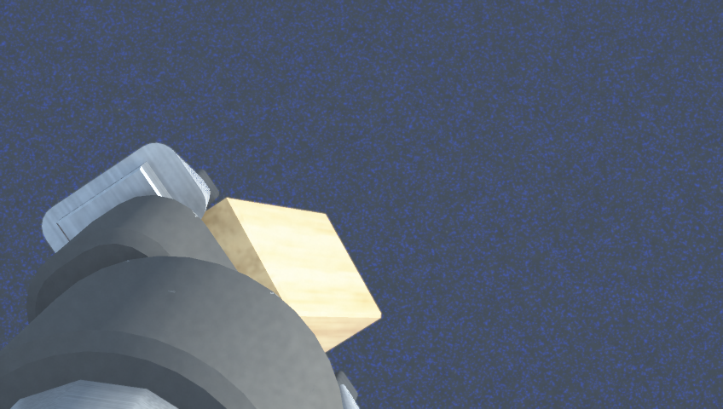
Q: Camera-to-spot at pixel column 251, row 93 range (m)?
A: Approximately 2.1 m.
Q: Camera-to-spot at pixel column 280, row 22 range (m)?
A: Approximately 2.2 m.
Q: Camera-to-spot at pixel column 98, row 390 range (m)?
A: Approximately 0.3 m.
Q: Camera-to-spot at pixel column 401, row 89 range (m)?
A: Approximately 2.1 m.
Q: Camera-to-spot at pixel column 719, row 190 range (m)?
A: Approximately 2.0 m.
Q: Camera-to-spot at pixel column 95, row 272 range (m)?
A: Approximately 0.4 m.
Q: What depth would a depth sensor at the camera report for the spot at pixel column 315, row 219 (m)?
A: Approximately 0.5 m.
